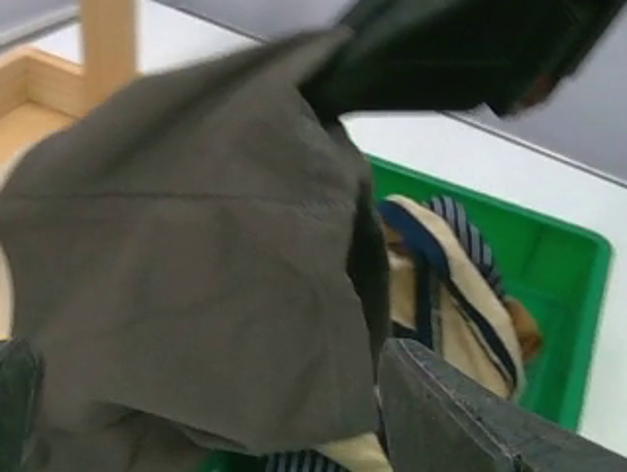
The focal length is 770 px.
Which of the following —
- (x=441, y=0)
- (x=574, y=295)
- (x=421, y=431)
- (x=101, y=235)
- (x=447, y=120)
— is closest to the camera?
(x=421, y=431)

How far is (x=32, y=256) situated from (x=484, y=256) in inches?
9.98

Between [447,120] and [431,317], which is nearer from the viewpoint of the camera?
[431,317]

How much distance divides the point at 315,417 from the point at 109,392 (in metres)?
0.081

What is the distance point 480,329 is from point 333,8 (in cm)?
58.6

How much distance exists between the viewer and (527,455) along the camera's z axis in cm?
8.9

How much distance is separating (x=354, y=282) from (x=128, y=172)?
0.296ft

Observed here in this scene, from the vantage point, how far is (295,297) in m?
0.248

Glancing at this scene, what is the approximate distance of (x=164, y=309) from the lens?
10.66 inches

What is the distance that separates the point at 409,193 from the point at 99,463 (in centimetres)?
35.1

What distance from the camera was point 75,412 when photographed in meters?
0.297

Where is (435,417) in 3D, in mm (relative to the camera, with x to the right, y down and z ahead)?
(18, 27, 114)

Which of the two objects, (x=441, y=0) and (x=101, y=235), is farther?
(x=101, y=235)

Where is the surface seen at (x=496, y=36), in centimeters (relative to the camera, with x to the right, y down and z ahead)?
(5.8, -6.3, 25.3)

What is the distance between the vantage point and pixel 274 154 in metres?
0.235

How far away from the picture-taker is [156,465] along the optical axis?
332 mm

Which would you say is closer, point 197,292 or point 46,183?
point 197,292

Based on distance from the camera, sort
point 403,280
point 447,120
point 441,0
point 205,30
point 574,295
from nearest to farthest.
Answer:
point 441,0 < point 403,280 < point 574,295 < point 447,120 < point 205,30

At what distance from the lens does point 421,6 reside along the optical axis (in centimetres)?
24.5

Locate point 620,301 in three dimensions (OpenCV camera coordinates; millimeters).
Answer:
(234, 51, 611)

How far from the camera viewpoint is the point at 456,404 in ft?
0.351

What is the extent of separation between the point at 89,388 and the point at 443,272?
0.204m

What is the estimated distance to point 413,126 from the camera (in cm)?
76.8
